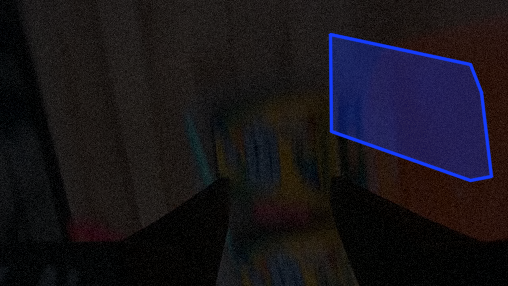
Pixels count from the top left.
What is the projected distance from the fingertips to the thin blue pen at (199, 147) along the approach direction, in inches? 4.9
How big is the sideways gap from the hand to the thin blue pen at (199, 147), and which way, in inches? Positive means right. -2.6
